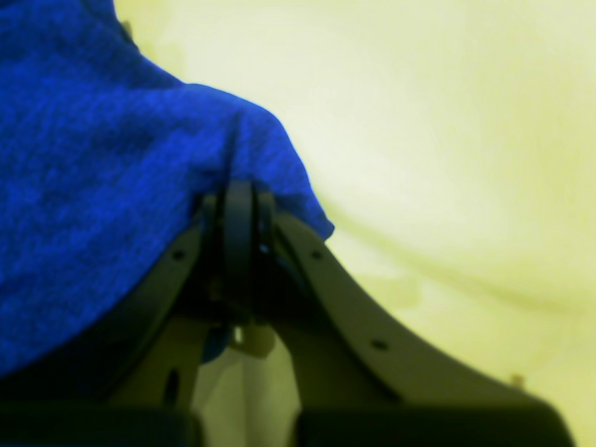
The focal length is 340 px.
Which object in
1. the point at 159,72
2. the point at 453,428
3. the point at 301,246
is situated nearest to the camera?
the point at 453,428

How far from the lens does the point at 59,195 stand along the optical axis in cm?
11.6

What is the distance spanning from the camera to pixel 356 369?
0.203 ft

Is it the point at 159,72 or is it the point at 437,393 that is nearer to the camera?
the point at 437,393

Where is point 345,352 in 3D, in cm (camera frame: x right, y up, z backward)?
(0.9, -2.4, -6.4)

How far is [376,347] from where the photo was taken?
6.4 cm

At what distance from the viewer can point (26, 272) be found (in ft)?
0.370

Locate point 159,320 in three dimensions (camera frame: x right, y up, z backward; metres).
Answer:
(-0.027, -0.019, -0.065)

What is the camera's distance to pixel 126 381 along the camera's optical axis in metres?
0.052

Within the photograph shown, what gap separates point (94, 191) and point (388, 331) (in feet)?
0.363

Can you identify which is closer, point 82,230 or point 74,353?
point 74,353

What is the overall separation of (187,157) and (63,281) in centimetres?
6.3

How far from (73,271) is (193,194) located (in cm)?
5.1

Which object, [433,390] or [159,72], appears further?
[159,72]

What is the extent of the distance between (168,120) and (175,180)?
0.073 ft

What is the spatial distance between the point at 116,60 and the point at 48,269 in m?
0.082

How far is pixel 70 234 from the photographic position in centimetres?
11.6

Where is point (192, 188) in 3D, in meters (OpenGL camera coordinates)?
(-0.039, 0.013, -0.121)

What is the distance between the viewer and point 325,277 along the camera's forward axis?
8.2 cm

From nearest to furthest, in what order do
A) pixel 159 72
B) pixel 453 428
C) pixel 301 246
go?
pixel 453 428 → pixel 301 246 → pixel 159 72

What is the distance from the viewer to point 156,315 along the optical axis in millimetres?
66

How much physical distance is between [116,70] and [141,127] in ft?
0.087

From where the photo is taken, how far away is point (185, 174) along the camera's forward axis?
0.396ft
